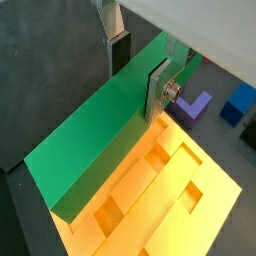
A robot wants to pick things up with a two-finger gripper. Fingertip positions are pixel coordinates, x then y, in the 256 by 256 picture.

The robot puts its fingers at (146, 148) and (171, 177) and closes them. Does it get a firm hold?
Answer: No

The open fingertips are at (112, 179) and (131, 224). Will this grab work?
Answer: Yes

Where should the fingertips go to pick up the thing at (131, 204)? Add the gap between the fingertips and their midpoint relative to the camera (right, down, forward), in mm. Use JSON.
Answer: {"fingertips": [[122, 169], [146, 203]], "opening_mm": 56, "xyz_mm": [14, 68, 249]}

